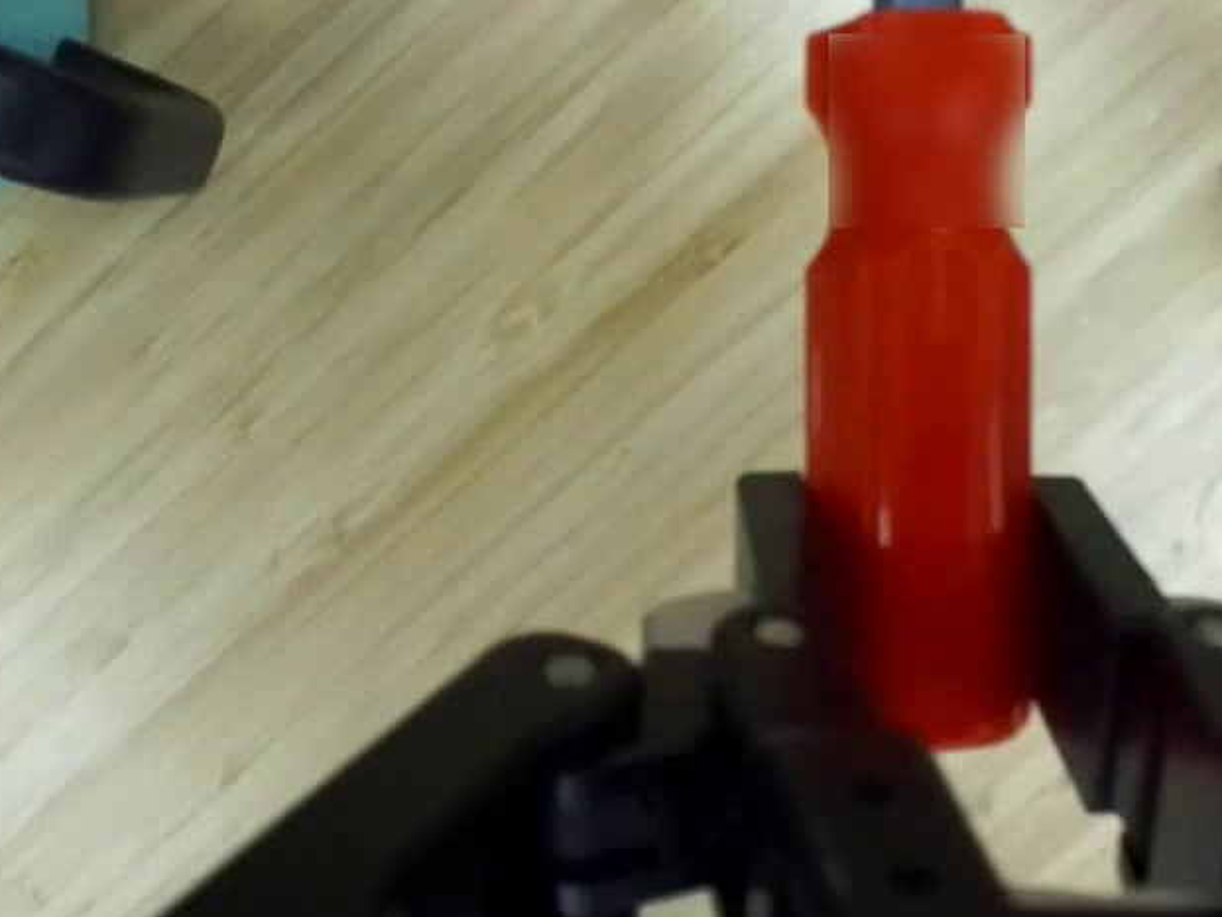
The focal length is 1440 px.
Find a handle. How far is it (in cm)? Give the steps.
Position in the image: (81, 128)
Opposite edges: (13, 179), (50, 63)
Span in the image = sqrt((50 - 13)^2 + (179 - 63)^2) = 122 px
Real span ≈ 1.7 cm
Depth = focal length * real span / span in the image = 1440 * 1.7 / 122 = 20.1 cm
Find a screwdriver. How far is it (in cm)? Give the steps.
Position in the image: (921, 532)
Opposite edges: (831, 217), (1016, 215)
Span in the image = sqrt((1016 - 831)^2 + (217 - 215)^2) = 185 px
Real span ≈ 2.0 cm
Depth = focal length * real span / span in the image = 1440 * 2.0 / 185 = 15.6 cm
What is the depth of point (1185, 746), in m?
0.119
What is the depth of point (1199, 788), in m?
0.114
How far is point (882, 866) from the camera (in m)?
0.090
